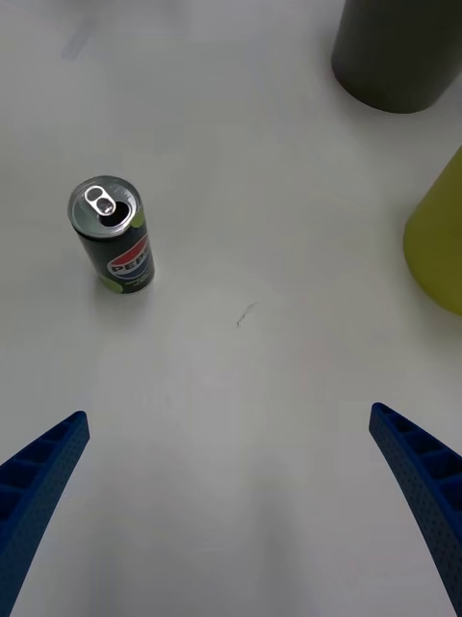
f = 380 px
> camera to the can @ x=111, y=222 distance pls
roughly 261mm
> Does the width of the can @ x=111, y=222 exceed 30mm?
yes
